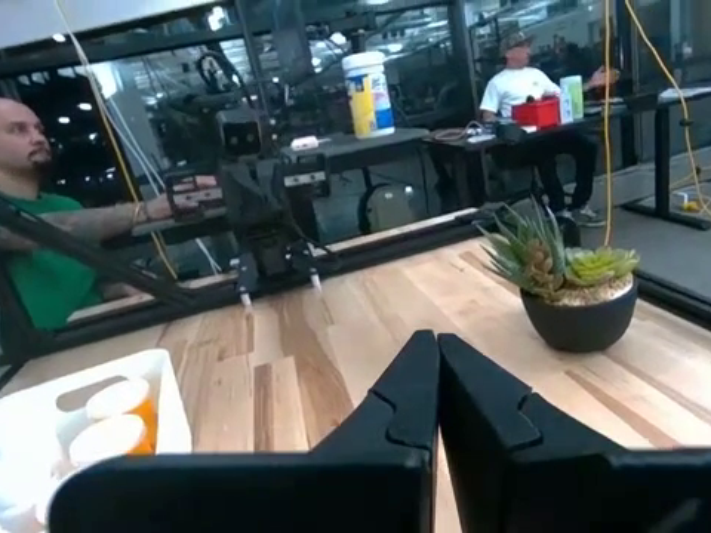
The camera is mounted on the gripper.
Camera-to-plant at (547, 268) range (cm)?
The plant at (547, 268) sits about 41.6 centimeters away.

Which direction, left or right, aligns the end effector with the plant at (547, 268)?
Right, that's it.

